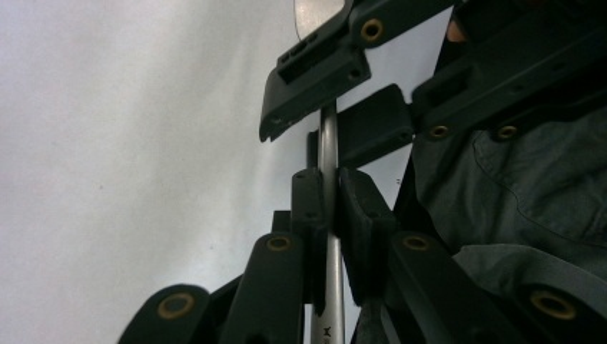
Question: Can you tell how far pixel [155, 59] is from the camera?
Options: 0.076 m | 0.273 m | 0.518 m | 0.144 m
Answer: 0.144 m

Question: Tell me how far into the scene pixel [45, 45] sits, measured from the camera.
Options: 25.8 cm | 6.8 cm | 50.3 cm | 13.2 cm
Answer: 13.2 cm

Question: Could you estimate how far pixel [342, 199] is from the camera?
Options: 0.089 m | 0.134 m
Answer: 0.089 m

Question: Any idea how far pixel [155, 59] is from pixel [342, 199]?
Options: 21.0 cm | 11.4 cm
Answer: 11.4 cm

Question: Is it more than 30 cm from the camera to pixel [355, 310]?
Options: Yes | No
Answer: No

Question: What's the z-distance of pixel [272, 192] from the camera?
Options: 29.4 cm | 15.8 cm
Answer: 15.8 cm

